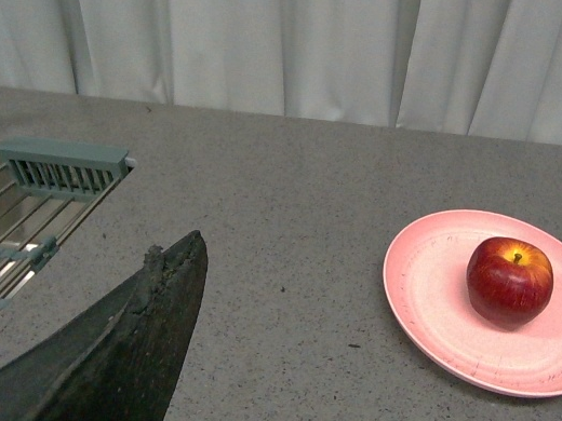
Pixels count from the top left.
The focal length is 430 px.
In which direction and by how much should the end effector translate sideways to align with the plate @ x=430, y=292?

8.1 cm to the right

Give the up/down error between the gripper's forward axis and the plate @ x=430, y=292, measured in the wrist camera view.

26.7 cm down

